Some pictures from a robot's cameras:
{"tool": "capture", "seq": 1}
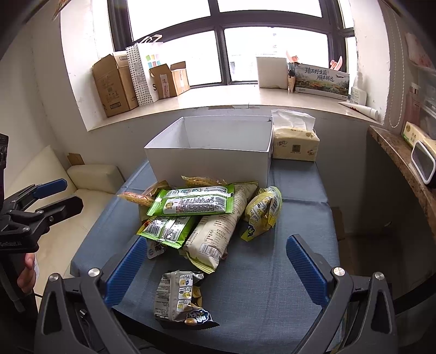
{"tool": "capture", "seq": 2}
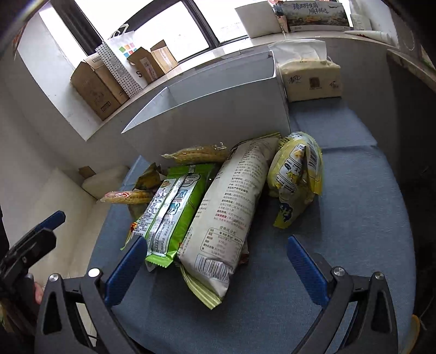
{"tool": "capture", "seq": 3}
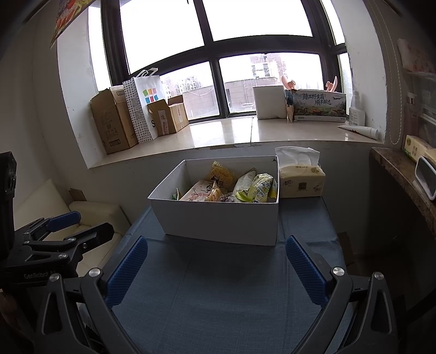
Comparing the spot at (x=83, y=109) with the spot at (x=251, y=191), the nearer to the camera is the spot at (x=251, y=191).
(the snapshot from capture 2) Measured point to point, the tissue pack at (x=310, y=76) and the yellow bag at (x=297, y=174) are 26 centimetres apart.
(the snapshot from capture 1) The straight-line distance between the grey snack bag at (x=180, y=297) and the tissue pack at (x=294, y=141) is 44 centimetres.
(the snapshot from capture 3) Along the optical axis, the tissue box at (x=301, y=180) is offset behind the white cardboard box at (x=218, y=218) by 8 centimetres.
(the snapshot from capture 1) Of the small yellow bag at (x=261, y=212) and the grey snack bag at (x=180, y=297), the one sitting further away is the small yellow bag.
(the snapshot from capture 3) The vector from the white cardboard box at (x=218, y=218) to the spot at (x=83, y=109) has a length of 103 centimetres.
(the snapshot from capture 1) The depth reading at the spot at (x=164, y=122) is 62 centimetres.
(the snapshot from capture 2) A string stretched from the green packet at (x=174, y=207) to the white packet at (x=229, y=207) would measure 7 centimetres.
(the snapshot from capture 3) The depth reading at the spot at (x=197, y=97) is 100 centimetres.
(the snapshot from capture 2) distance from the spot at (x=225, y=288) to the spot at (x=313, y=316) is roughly 9 centimetres
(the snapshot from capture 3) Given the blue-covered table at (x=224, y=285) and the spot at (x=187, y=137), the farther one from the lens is the spot at (x=187, y=137).
